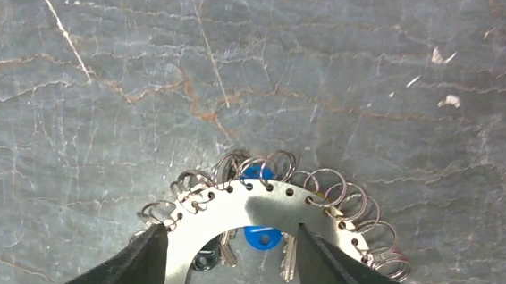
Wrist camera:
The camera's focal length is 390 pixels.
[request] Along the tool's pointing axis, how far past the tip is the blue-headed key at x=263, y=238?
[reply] Roughly 0.040 m.
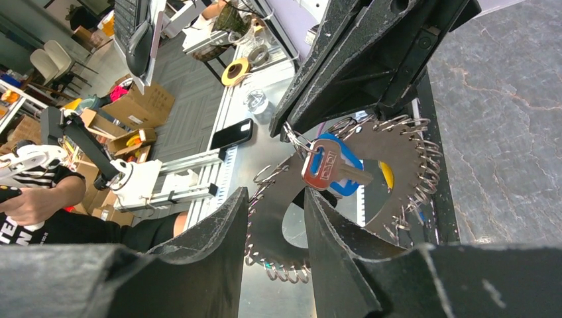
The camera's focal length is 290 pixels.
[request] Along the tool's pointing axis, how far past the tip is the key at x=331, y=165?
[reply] Roughly 0.009 m.
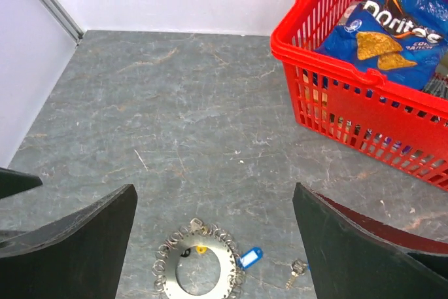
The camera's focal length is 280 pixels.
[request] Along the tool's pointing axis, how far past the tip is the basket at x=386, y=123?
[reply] Roughly 0.212 m.
